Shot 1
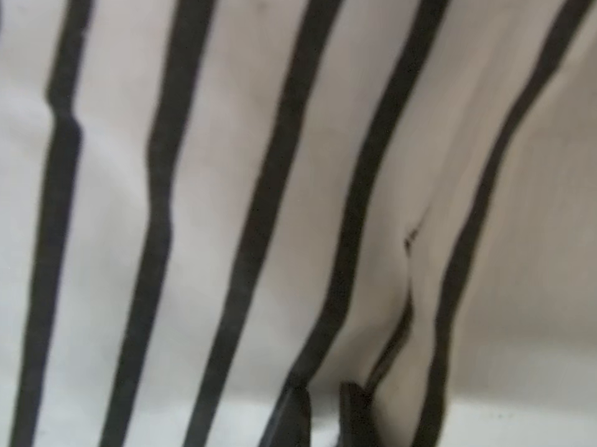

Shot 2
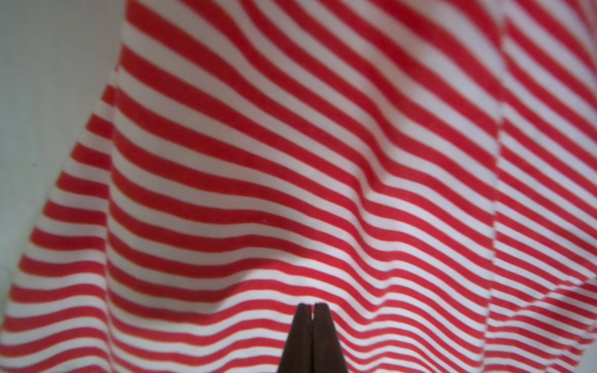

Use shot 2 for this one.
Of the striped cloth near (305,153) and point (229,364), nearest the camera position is the striped cloth near (305,153).
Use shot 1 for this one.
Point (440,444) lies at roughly 11.1 centimeters from the camera.
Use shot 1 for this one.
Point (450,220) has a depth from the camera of 8.4 centimeters.
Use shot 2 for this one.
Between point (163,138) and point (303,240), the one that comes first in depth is point (163,138).
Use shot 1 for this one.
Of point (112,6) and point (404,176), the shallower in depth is point (112,6).
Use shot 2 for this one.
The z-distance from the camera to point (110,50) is 7.9 centimeters.
